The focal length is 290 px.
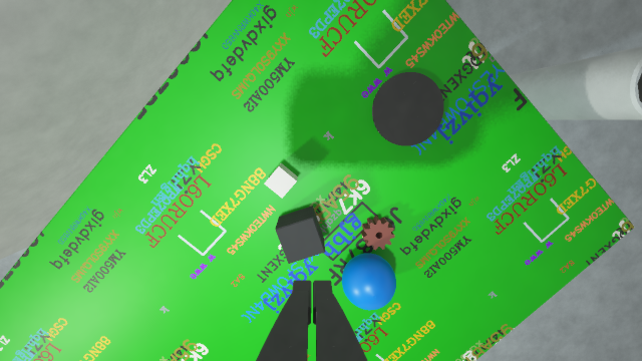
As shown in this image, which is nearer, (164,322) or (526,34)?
(164,322)

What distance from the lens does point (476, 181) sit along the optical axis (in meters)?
0.371

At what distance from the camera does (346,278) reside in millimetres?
343

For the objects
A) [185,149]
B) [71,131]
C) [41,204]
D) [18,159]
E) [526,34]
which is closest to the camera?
[185,149]

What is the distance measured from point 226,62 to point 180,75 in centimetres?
5.5

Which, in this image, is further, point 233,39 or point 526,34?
point 526,34

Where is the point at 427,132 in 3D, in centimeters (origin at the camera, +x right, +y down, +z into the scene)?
(13.1, -5.8, 35.2)

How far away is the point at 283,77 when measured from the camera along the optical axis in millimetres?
336

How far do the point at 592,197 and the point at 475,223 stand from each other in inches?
6.22

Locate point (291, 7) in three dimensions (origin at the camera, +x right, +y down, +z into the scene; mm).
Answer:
(-33, -193, 321)

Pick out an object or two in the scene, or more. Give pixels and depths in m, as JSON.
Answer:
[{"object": "gear", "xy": [377, 237], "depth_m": 0.367}, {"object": "coaster", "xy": [407, 108], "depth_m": 0.345}, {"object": "block", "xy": [281, 181], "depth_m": 0.334}, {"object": "ball", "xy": [368, 281], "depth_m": 0.327}, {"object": "cube", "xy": [300, 235], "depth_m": 0.329}]

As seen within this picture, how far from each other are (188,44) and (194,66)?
1.612 feet

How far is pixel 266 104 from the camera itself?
1.120 feet

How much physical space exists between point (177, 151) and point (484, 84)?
380 mm

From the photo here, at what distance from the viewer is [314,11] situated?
322 mm

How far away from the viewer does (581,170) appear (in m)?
0.374

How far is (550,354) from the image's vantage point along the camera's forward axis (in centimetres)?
126.5

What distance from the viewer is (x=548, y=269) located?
0.402 m
